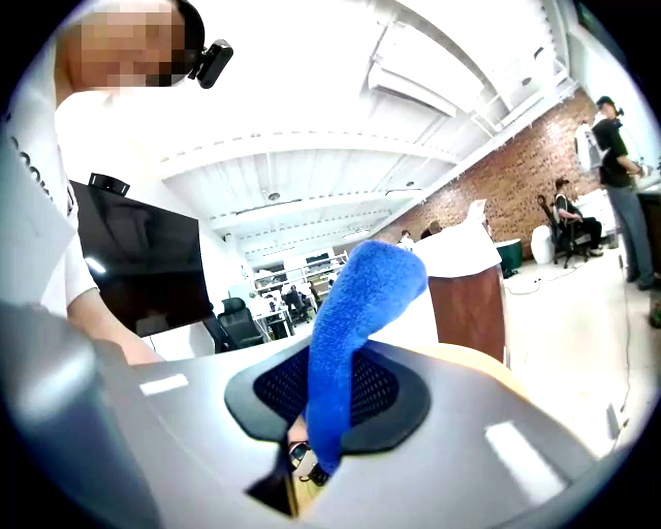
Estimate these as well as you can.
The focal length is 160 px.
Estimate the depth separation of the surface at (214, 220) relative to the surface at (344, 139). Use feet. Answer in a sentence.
Subtracting the depth of the surface at (344, 139) from that of the surface at (214, 220) gives 2.9 feet.

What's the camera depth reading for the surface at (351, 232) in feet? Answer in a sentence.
The distance between the camera and the surface at (351, 232) comes out to 17.0 feet.

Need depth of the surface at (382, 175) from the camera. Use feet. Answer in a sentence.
The camera depth at the surface at (382, 175) is 10.0 feet.

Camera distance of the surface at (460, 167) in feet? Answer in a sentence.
The camera is separated from the surface at (460, 167) by 9.0 feet.

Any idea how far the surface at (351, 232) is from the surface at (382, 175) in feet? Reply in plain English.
Straight-line distance, the surface at (351, 232) to the surface at (382, 175): 7.8 feet.

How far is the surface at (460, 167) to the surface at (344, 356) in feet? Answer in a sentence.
The direct distance between the surface at (460, 167) and the surface at (344, 356) works out to 15.1 feet.

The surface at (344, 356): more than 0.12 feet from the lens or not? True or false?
True

